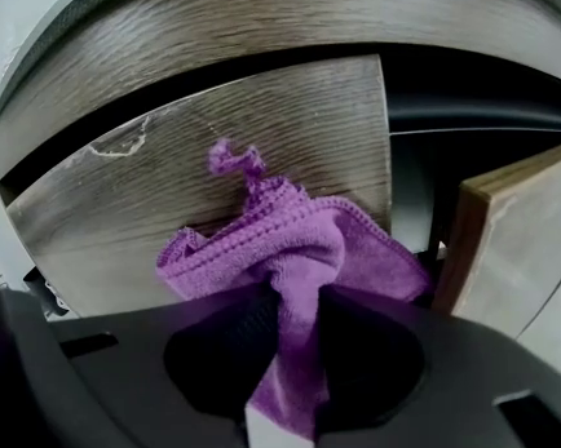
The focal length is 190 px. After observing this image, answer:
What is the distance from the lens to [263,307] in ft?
0.288

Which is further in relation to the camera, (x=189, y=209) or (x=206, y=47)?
(x=189, y=209)

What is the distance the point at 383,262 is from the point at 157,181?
122 millimetres

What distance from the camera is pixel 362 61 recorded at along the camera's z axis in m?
0.055

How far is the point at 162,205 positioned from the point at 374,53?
0.120 m

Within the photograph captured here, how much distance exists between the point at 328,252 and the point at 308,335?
0.146 feet

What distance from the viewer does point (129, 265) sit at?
0.121 metres

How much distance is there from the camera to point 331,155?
77 millimetres

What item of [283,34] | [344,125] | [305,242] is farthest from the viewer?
[305,242]

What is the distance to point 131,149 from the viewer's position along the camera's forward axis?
7.9 cm

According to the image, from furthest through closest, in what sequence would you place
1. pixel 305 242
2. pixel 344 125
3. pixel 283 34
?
pixel 305 242 → pixel 344 125 → pixel 283 34

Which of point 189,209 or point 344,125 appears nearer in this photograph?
point 344,125

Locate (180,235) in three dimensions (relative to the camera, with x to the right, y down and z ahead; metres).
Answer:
(-0.058, 0.008, 0.110)

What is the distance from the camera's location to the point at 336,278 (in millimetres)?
100

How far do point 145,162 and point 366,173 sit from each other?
0.105m

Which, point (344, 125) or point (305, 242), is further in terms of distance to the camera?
point (305, 242)

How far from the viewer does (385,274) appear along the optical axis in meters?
0.097

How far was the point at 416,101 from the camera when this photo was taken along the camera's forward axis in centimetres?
6.2

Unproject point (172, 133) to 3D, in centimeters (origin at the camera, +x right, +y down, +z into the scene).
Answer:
(-4.8, -3.8, 7.4)

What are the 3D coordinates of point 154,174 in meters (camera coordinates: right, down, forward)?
(-0.062, -0.022, 0.085)

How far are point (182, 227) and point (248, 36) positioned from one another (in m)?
0.093

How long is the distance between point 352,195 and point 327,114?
39 mm

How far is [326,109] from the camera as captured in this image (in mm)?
66
